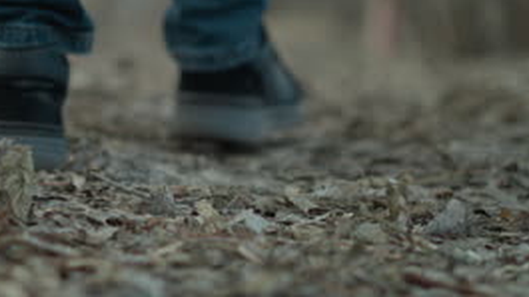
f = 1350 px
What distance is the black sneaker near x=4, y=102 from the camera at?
About 129.3 centimetres
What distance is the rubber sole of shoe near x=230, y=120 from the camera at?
About 153.4 centimetres
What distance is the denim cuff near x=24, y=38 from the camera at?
About 128.3 centimetres
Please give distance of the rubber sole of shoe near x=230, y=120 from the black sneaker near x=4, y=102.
About 33.8 centimetres
